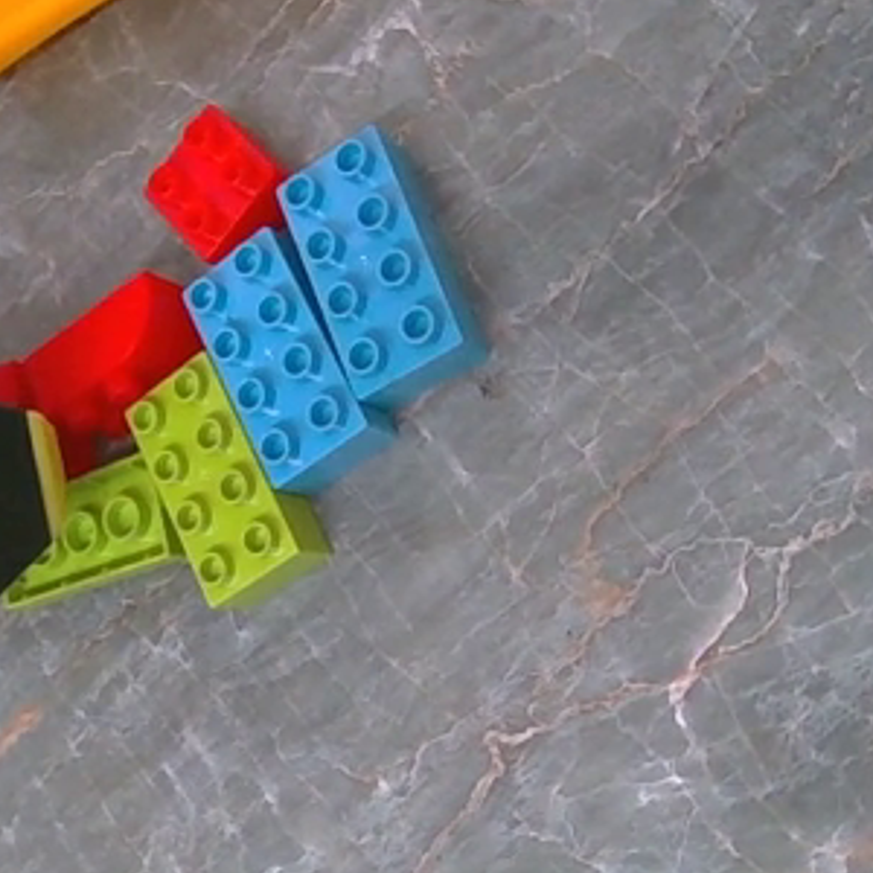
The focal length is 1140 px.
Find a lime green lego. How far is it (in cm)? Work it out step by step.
Position in the image: (251, 539)
Edge pixels: (176, 373), (276, 589)
Apparent span = √((276 - 176)² + (589 - 373)²) = 238 px
Real span ≈ 6.6 cm
Depth = focal length · real span / apparent span = 1140 · 6.6 / 238 = 31.6 cm
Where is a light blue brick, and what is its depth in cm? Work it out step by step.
Position in the image: (309, 429)
Edge pixels: (224, 261), (342, 472)
Apparent span = √((342 - 224)² + (472 - 261)²) = 242 px
Real span ≈ 6.6 cm
Depth = focal length · real span / apparent span = 1140 · 6.6 / 242 = 31.1 cm
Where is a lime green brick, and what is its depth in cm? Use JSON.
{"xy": [117, 536], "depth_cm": 33.4}
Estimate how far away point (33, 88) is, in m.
0.36
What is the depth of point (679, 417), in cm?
27.0
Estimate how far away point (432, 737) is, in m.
0.30
